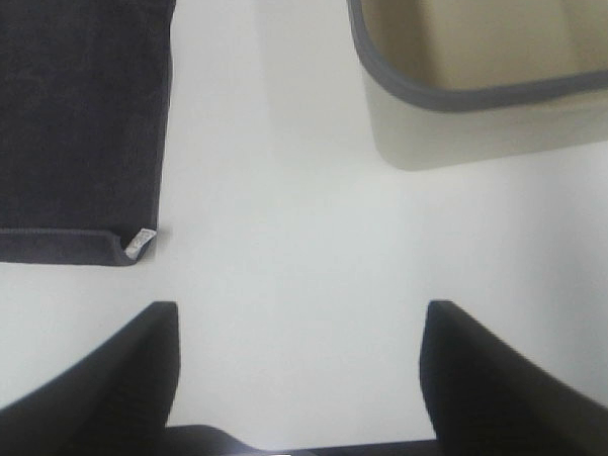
### Distance of the small white tag at x=141, y=241 from camera < 800 mm?
Options: No | Yes
Yes

### Which one is more in the foreground, the spot at pixel x=10, y=186 or the spot at pixel x=549, y=297?
Options: the spot at pixel x=549, y=297 | the spot at pixel x=10, y=186
the spot at pixel x=549, y=297

### How far from the camera would you say the spot at pixel x=148, y=195 is?
Options: 830 mm | 455 mm
455 mm

### Find the distance between the spot at pixel x=125, y=149 and the camera.
Options: 463 mm | 218 mm
463 mm

### What's the z-distance of the spot at pixel x=18, y=285 from the camera?
Options: 277 mm | 455 mm
455 mm

